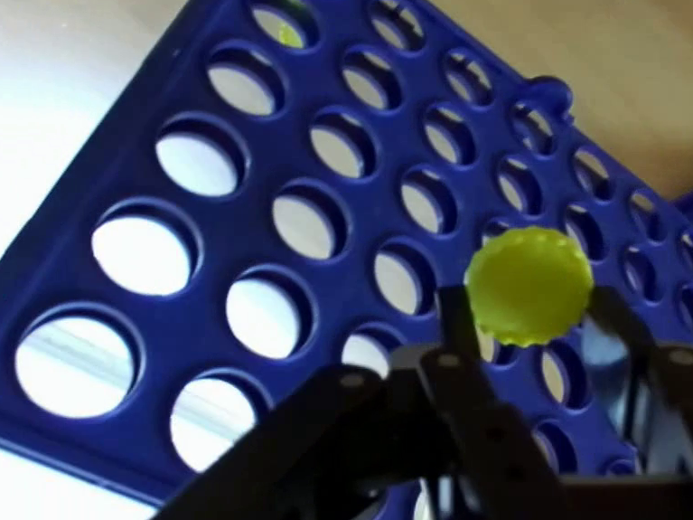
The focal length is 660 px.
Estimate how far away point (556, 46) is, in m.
0.31
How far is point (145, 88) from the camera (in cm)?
17.0
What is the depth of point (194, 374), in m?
0.15
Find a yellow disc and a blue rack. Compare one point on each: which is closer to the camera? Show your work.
Yellow disc: pixel (529, 271), depth ≈ 16.2 cm
Blue rack: pixel (369, 29), depth ≈ 21.5 cm
Depths: 16.2 < 21.5
Answer: yellow disc
